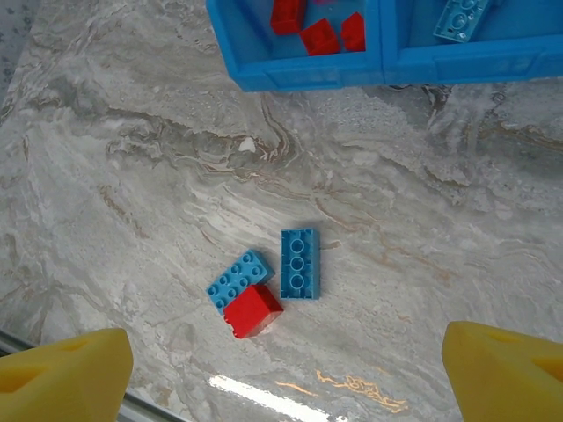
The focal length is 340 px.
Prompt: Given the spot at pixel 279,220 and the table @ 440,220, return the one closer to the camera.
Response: The table @ 440,220 is nearer the lens.

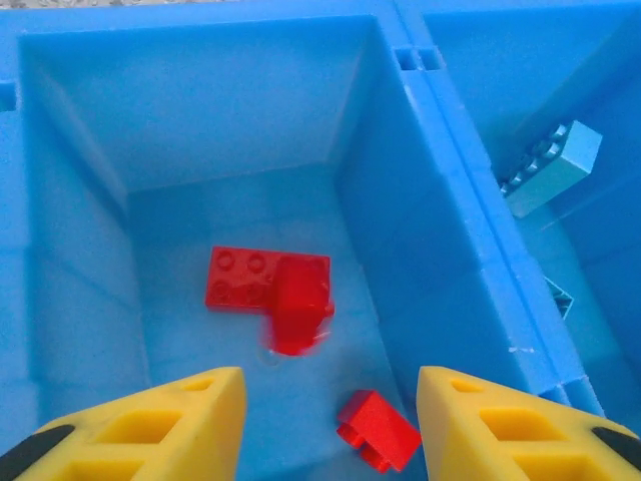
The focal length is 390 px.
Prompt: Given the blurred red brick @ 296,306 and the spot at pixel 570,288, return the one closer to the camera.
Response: The blurred red brick @ 296,306 is nearer the lens.

